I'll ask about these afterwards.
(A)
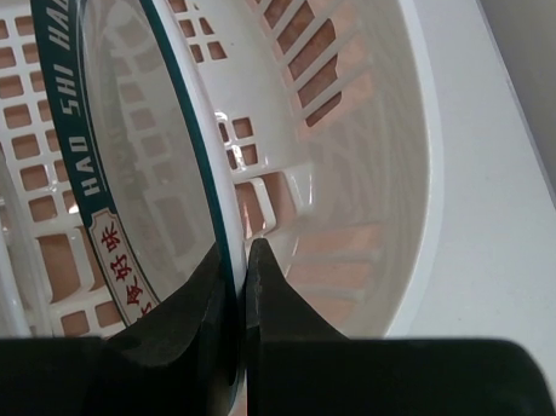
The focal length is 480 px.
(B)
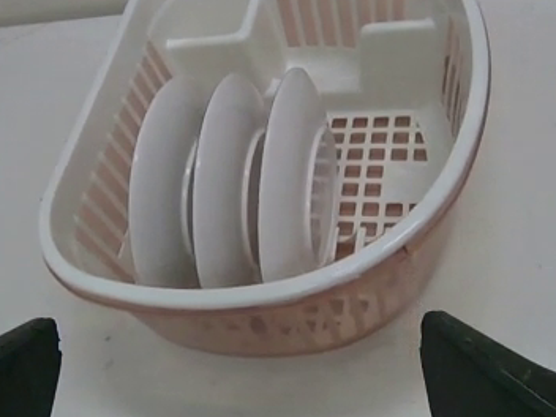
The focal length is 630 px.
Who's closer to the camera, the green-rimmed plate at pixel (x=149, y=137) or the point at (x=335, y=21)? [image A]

the green-rimmed plate at pixel (x=149, y=137)

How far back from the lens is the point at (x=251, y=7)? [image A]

351 mm

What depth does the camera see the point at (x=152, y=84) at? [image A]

177 mm

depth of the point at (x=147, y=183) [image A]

208 mm

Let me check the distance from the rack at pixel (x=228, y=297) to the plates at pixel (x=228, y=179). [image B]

94 mm

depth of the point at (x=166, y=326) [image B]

507 mm

